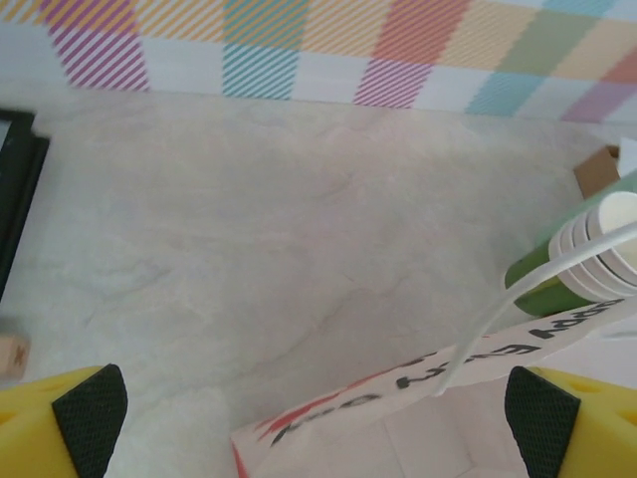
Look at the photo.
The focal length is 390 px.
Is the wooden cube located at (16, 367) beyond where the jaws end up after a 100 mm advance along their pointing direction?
yes
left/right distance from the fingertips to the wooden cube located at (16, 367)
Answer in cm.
left 24.1
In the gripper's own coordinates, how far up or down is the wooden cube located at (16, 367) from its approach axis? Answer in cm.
down 15.8
